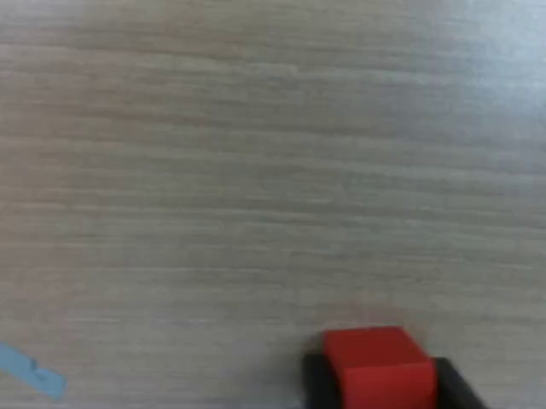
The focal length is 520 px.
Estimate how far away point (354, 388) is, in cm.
13.6
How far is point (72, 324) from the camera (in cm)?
15.3
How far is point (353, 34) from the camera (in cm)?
14.4
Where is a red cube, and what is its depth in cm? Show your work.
Position in the image: (384, 371)
Edge pixels: (333, 368), (434, 368)
Apparent size = 434 − 333 = 101 px
Real size ≈ 2.6 cm
Depth = focal length × real size ÷ apparent size = 520 × 2.6 ÷ 101 = 13.4 cm
